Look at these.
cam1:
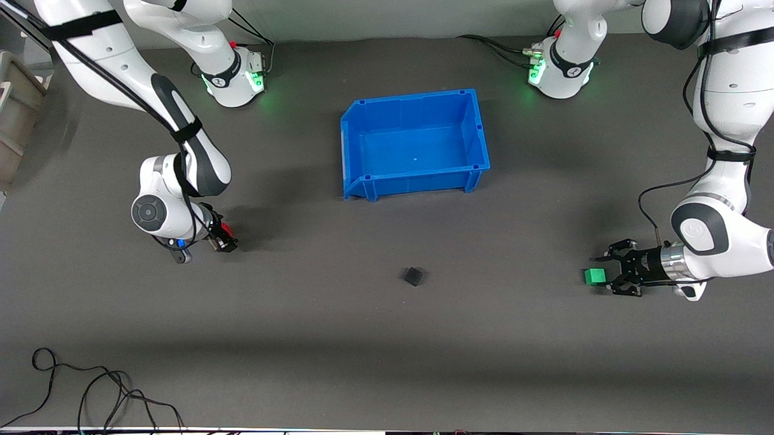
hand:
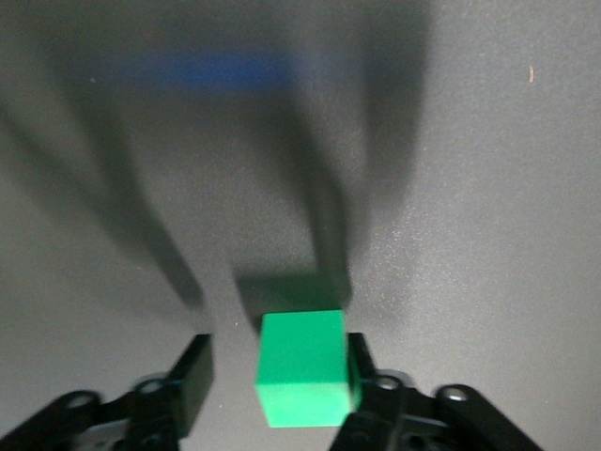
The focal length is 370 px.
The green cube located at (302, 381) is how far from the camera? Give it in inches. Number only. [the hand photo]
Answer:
5.3
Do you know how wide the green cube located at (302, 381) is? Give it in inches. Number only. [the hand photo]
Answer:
1.4
